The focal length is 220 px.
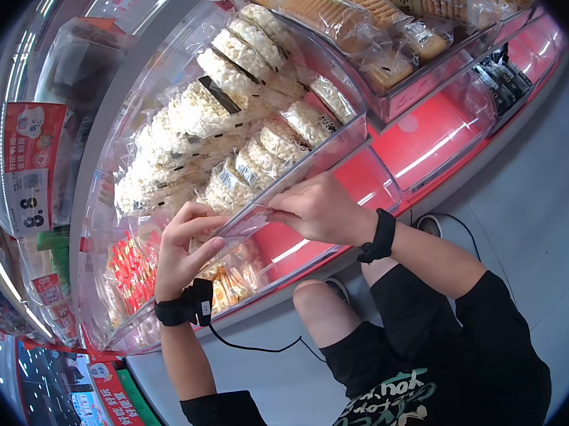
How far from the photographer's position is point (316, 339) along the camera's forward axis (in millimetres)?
411

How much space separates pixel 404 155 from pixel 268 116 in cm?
39.4

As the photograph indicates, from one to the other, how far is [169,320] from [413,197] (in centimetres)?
45.6

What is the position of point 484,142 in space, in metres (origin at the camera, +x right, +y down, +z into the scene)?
(0.407, -0.146, 0.284)

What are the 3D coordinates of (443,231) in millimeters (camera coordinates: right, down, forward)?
(530, 58, 584)

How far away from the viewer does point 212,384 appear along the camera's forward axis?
0.252 metres

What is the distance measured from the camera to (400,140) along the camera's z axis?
42.4 centimetres

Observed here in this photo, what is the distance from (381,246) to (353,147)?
0.128 m

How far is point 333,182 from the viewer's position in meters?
0.242

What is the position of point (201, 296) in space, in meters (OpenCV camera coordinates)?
(-0.115, 0.116, 0.272)

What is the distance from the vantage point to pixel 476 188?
523mm

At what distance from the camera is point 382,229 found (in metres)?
0.229

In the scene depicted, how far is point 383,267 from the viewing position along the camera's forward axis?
13.66 inches

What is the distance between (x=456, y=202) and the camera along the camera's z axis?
0.565 metres

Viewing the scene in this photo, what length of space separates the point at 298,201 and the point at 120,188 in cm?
26.8

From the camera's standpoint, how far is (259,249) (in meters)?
0.551
